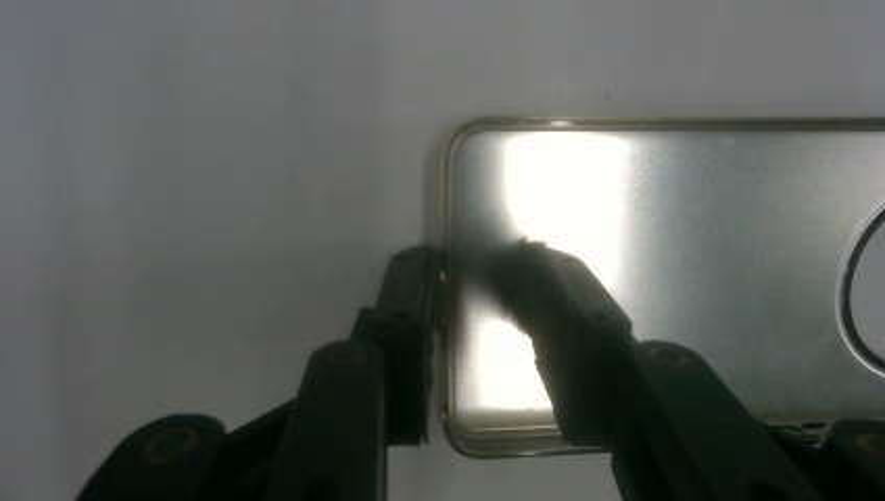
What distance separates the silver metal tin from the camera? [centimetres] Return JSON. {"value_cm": 11.1}
